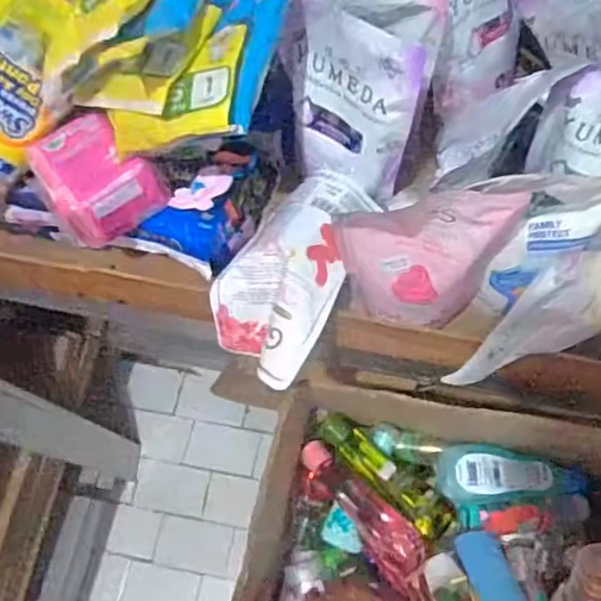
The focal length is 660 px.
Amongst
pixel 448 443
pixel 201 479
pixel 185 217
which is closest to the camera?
pixel 185 217

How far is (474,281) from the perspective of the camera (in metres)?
0.522

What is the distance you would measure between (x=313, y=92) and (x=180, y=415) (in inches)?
38.16

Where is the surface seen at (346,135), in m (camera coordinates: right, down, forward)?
(0.040, -0.139, 0.565)

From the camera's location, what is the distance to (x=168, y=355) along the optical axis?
4.810 ft

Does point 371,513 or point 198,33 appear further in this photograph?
point 371,513

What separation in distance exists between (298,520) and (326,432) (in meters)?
0.115

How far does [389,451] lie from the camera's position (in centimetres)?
69.7

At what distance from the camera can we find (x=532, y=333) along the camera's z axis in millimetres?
501

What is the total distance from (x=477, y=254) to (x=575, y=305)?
0.082 metres

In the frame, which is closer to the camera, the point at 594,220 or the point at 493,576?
the point at 594,220

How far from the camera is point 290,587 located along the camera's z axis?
720 millimetres

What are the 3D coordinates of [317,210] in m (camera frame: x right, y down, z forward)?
(0.015, -0.077, 0.573)

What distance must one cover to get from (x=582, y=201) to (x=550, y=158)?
0.219ft

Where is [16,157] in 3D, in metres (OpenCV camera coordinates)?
(-0.232, -0.116, 0.568)

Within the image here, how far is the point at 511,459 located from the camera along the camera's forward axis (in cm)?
68.1

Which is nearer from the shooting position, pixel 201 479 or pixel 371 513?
pixel 371 513

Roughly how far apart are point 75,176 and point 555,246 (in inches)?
15.14

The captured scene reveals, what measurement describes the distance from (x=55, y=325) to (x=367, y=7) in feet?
2.562

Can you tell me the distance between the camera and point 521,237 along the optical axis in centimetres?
51.7

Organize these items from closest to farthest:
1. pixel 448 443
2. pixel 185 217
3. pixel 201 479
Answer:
pixel 185 217, pixel 448 443, pixel 201 479

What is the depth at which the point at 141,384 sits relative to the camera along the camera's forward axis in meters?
1.458

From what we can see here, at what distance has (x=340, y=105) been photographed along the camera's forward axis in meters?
0.547
